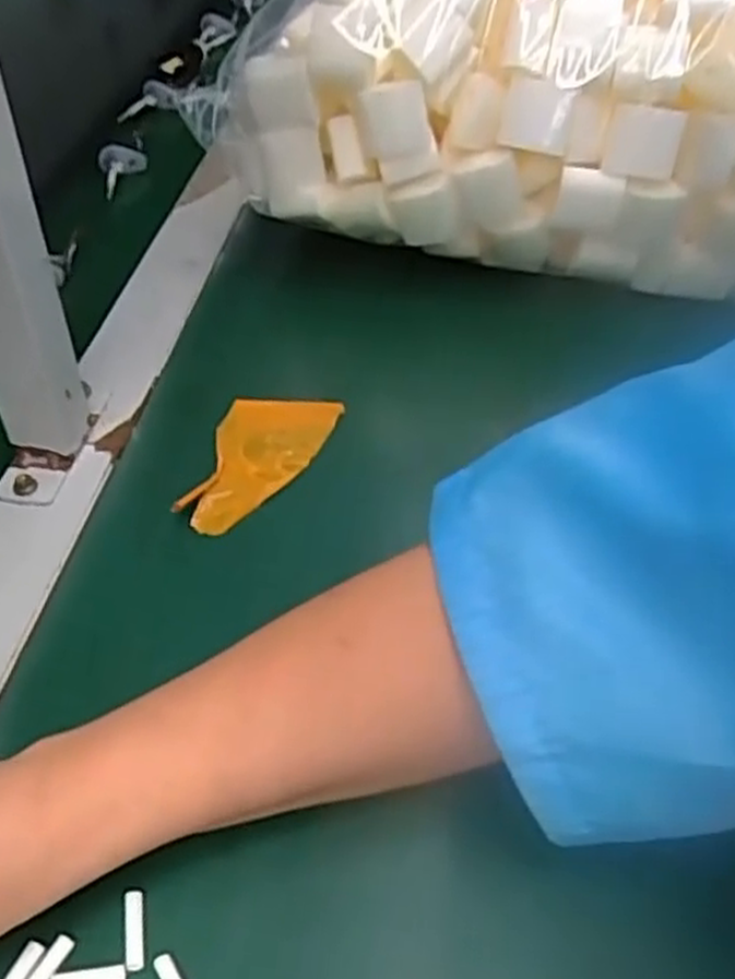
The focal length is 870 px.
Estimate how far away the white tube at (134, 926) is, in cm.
27.5
